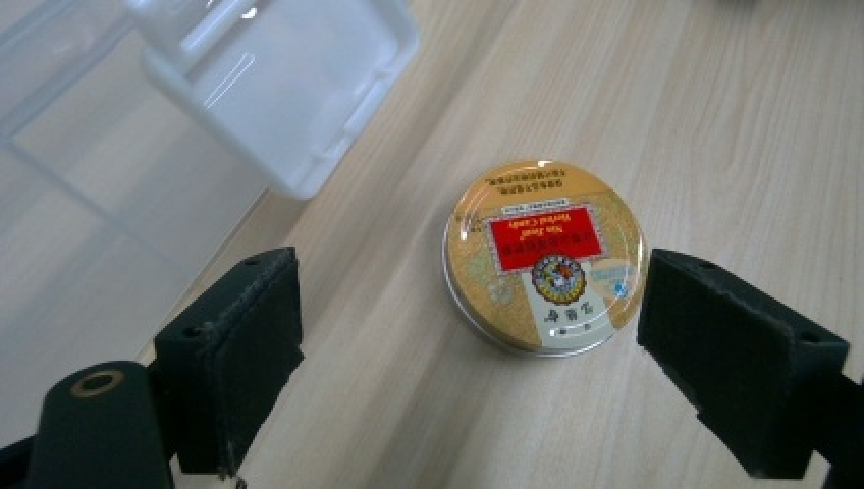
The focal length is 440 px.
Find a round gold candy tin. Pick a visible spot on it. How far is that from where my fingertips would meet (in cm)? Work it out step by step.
Where the fingertips would meet: pixel (472, 270), depth ≈ 11.2 cm
Round gold candy tin: pixel (545, 253), depth ≈ 14.9 cm
Forward = object depth − fingertip depth = 14.9 − 11.2 = 3.7 cm
Right of the fingertips ≈ 2.8 cm
Down from the fingertips ≈ -0.3 cm
Distance = √(forward² + right² + down²) = √(3.7² + 2.8² + (-0.3)²) = 4.6 cm
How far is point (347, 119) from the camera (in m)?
0.128
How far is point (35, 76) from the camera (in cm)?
18.6
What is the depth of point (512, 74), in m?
0.210
